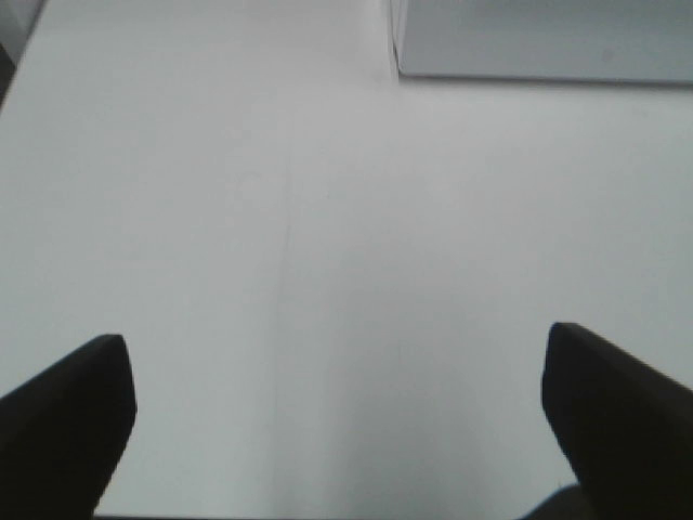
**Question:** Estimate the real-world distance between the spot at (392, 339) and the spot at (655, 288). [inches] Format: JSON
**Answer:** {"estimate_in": 8.0}

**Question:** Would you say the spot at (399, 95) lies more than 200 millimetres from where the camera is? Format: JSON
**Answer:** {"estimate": true}

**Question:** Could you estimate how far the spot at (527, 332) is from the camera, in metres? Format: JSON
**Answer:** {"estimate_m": 0.383}

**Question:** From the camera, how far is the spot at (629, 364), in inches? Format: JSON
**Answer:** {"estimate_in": 3.9}

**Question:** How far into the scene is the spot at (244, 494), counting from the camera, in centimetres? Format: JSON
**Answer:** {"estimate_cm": 31.9}

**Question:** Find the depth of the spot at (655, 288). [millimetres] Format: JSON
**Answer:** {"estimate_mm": 402}

